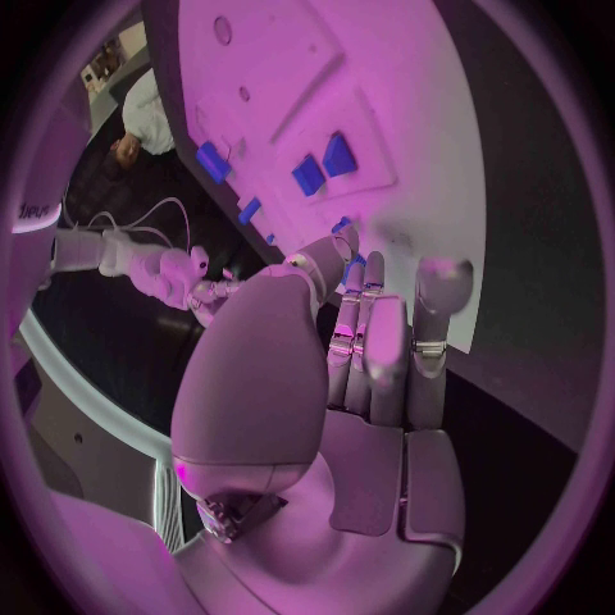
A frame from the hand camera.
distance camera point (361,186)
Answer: 4.2 in.
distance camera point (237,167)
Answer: 9.1 in.
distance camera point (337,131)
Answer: 3.4 in.
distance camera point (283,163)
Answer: 5.8 in.
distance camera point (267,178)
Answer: 8.0 in.
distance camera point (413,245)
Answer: 4.8 in.
